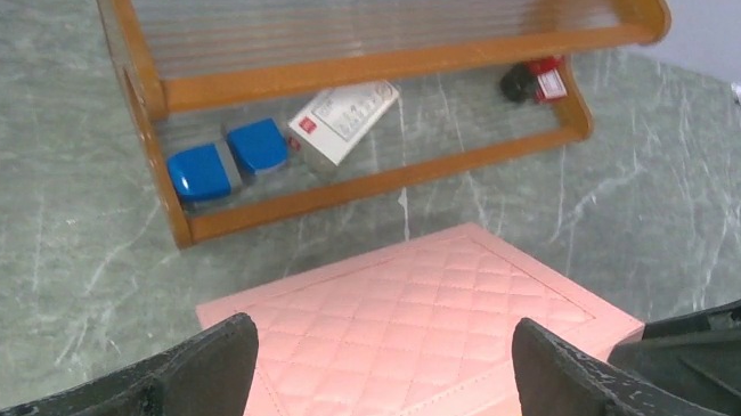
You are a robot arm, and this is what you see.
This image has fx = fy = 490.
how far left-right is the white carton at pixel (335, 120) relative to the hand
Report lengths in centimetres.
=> left: 5.9 centimetres
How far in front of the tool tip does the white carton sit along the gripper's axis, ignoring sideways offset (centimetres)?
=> about 30.3 centimetres
